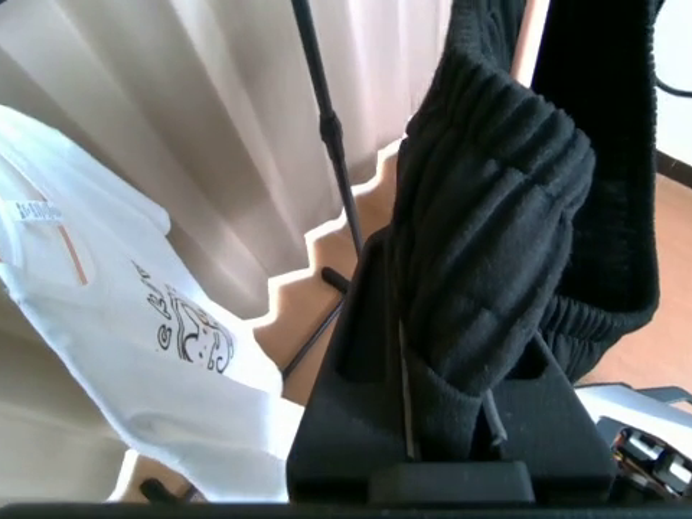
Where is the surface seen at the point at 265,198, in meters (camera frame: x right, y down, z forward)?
(-0.198, -0.155, 1.200)

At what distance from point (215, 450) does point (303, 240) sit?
1061mm

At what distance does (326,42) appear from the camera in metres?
1.051

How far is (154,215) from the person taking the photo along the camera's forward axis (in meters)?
0.814

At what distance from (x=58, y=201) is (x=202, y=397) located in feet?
0.812

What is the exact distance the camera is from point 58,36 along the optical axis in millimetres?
635

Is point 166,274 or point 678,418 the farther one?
point 678,418

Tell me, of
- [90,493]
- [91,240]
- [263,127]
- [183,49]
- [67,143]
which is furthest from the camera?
[90,493]

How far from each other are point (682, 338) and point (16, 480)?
171.7 cm

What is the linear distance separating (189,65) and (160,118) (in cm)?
10.3

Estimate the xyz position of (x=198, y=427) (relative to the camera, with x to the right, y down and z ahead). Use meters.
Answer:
(-0.137, 0.156, 0.450)

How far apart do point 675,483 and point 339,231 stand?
1.154 m

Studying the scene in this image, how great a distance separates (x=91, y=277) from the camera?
18.11 inches

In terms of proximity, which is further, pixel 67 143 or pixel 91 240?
pixel 67 143

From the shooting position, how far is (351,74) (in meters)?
1.198

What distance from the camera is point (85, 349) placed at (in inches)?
14.48

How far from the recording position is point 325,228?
1563 millimetres

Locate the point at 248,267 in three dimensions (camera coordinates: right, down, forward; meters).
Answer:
(-0.265, 0.020, 1.322)

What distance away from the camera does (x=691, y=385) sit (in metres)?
1.242

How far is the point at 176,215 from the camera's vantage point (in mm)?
987

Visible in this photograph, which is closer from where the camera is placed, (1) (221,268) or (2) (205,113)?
(2) (205,113)

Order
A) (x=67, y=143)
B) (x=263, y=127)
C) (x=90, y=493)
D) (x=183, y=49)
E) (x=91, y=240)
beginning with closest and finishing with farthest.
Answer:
(x=91, y=240) → (x=67, y=143) → (x=183, y=49) → (x=263, y=127) → (x=90, y=493)

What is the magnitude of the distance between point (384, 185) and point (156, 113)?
956mm
